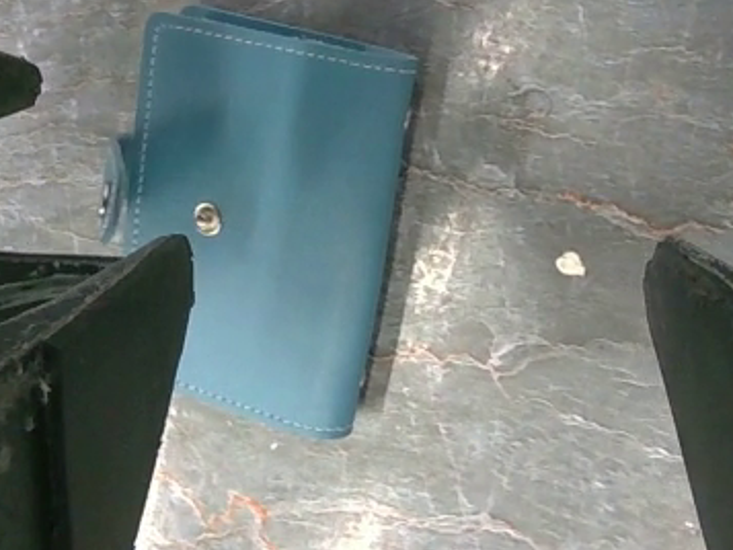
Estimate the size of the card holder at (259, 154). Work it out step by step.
True size ≈ 10.5 cm
Edges: (207, 400), (291, 28)
Apparent size = √((291 - 207)² + (400 - 28)²) = 381 px
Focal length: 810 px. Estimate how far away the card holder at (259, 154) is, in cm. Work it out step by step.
Distance = focal length × true size / apparent size = 810 × 10.5 / 381 = 22.3 cm
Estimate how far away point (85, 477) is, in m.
0.103
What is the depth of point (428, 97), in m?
0.212
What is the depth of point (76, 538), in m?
0.101
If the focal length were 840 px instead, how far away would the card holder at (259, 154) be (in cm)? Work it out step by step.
Distance = focal length × true size / apparent size = 840 × 10.5 / 381 = 23.1 cm
